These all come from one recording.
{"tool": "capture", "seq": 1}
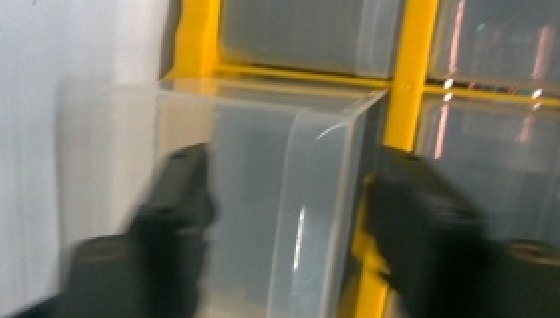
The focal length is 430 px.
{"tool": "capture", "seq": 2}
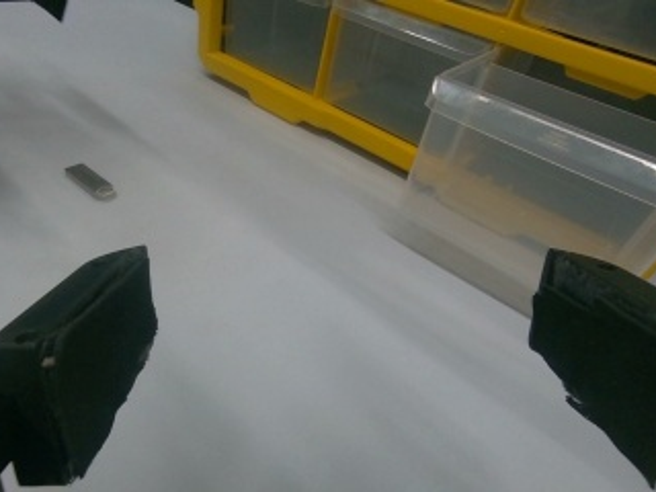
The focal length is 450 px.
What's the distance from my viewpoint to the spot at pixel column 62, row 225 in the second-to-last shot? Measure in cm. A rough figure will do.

16 cm from the camera.

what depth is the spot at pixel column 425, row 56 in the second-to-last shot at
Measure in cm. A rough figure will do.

The camera is 18 cm from the spot at pixel column 425, row 56 in the second-to-last shot.

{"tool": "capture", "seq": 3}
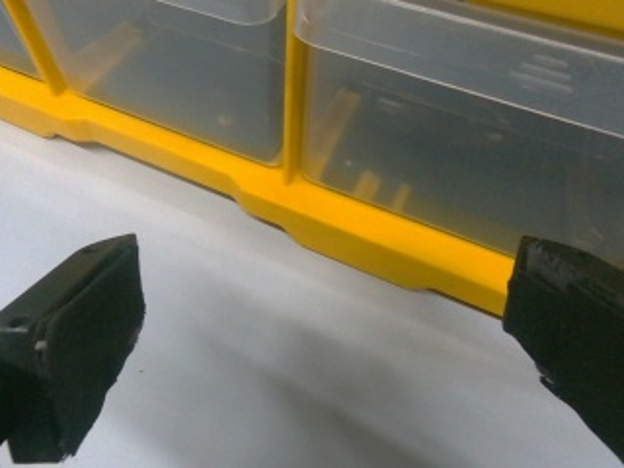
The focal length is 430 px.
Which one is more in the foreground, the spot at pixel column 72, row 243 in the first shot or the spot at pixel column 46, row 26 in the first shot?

The spot at pixel column 46, row 26 in the first shot is the nearer one.

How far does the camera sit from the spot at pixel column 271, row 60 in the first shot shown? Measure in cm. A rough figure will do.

Roughly 20 cm from the viewpoint.

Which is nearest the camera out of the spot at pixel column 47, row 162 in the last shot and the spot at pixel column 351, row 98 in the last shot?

The spot at pixel column 351, row 98 in the last shot is closest.

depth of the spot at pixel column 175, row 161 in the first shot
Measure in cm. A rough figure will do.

Close to 10 cm.

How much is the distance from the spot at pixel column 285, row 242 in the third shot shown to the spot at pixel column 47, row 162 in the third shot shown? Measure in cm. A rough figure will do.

Roughly 13 cm.

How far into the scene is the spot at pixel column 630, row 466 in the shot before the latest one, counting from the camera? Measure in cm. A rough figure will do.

The depth is 19 cm.

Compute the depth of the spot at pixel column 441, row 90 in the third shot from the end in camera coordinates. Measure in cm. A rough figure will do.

I'd estimate 18 cm.

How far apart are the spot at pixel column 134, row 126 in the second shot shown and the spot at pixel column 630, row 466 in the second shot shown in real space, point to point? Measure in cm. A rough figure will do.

The distance is about 35 cm.

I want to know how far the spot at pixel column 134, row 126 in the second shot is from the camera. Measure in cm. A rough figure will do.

The spot at pixel column 134, row 126 in the second shot sits about 32 cm away.

